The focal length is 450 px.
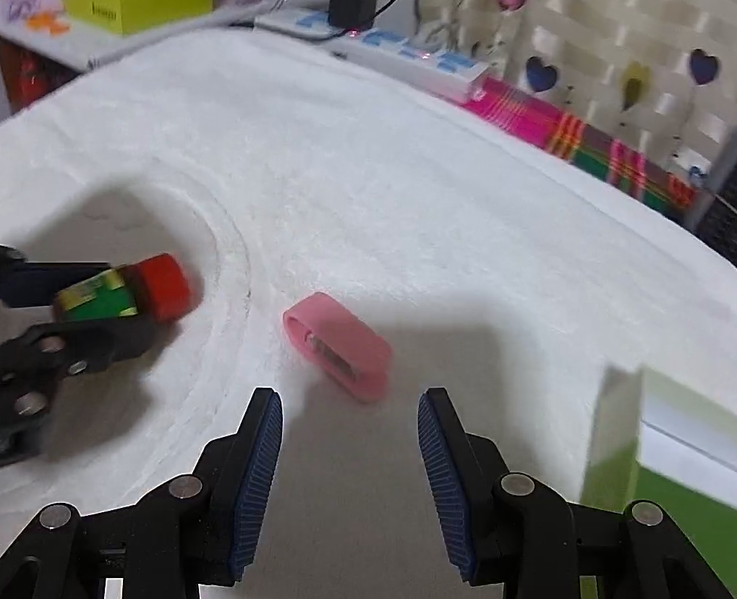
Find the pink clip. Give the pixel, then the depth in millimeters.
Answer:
[338,358], 170 millimeters

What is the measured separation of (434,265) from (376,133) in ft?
0.39

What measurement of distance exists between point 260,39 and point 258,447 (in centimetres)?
40.8

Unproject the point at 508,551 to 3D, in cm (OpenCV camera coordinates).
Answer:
(2.4, 4.2, 6.4)

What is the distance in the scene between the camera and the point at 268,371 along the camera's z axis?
0.569 feet

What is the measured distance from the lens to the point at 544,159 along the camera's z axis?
30.3cm

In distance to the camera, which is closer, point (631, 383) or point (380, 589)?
point (380, 589)

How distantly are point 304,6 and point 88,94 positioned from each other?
45.5 cm

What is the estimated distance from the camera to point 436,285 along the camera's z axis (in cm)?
21.5

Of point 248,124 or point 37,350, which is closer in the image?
point 37,350

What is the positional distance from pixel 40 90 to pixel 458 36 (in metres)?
0.90

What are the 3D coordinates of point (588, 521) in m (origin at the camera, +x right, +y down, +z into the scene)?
(0.041, 0.041, 0.068)

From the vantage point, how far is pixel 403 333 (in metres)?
0.20

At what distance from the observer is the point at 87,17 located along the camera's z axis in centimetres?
43.9

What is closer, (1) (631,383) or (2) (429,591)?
(2) (429,591)

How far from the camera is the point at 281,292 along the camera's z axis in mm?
198

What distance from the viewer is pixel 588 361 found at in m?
0.20

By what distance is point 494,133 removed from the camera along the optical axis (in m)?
0.32
